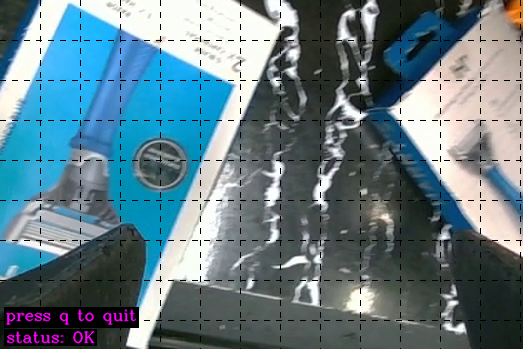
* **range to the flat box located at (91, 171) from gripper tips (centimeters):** 15.4
